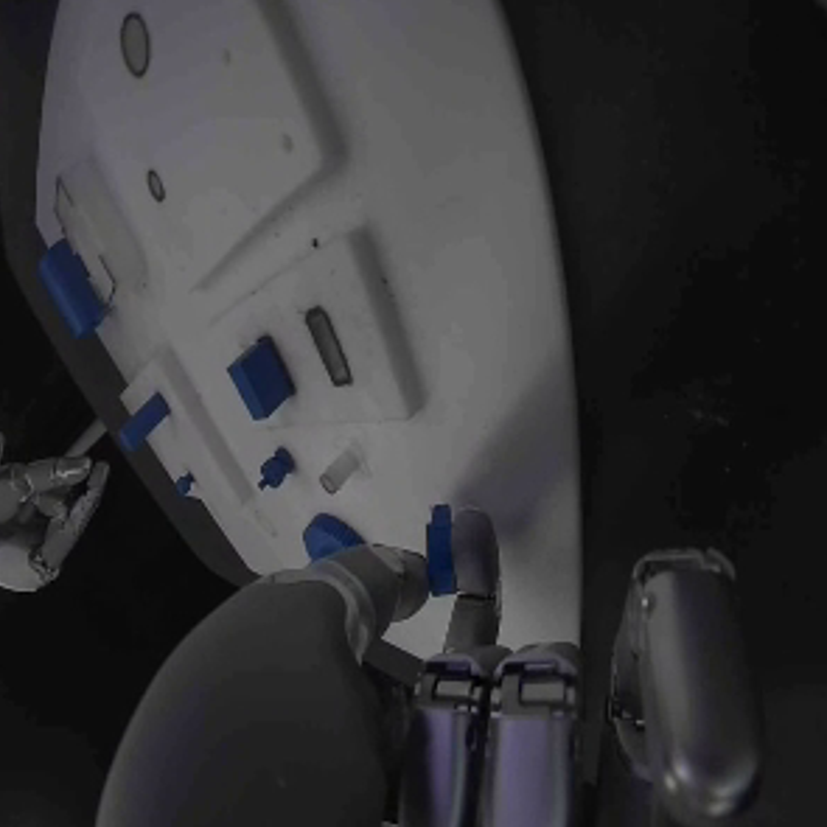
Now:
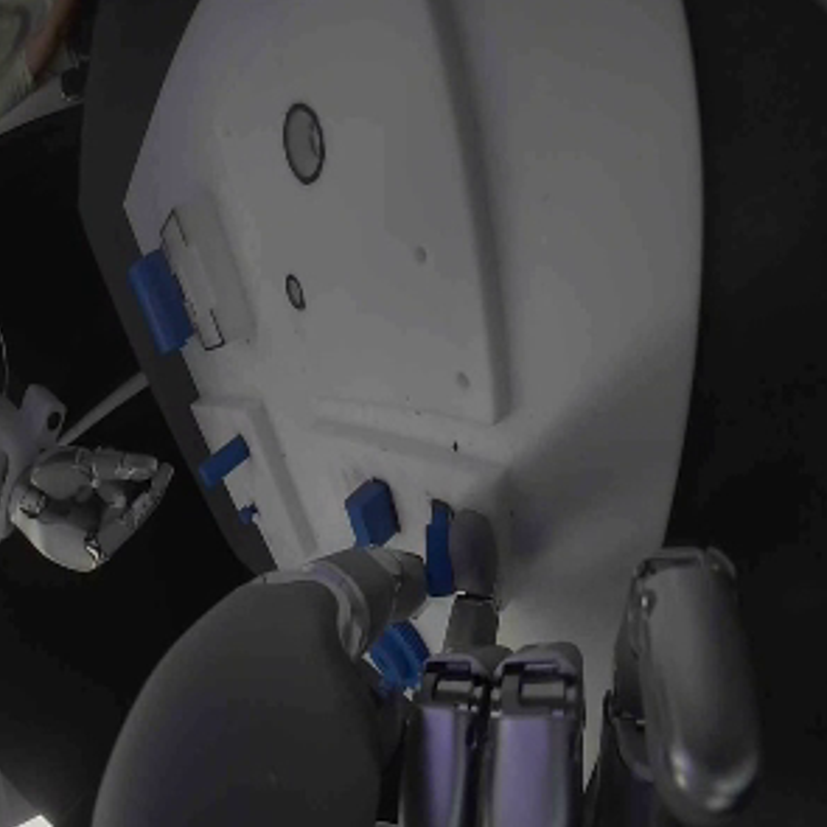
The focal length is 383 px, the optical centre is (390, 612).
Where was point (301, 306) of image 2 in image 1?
[162, 196]
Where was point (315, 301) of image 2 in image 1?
[171, 181]
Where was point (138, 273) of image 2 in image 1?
[47, 266]
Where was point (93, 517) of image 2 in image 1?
[38, 535]
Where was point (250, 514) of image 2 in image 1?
[188, 484]
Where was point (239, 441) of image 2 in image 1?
[157, 399]
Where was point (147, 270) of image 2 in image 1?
[53, 261]
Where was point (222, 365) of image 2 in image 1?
[134, 331]
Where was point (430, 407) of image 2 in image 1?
[275, 203]
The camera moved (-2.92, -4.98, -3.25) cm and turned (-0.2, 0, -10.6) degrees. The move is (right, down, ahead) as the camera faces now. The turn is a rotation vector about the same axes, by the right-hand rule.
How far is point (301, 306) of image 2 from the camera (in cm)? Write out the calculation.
In image 1: (162, 196)
Lens distortion: too large to triangulate
Depth: about 13.6 cm
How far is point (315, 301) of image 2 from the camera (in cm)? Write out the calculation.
In image 1: (171, 181)
Lens distortion: too large to triangulate
Depth: about 12.8 cm
